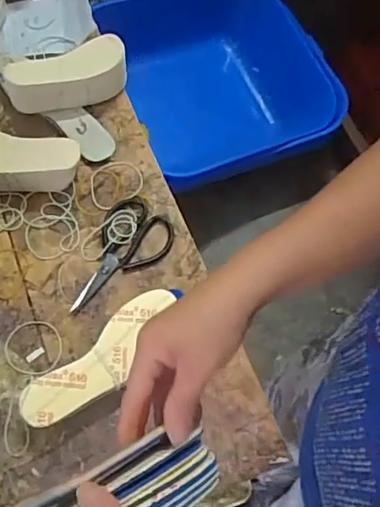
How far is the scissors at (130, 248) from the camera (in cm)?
71.1
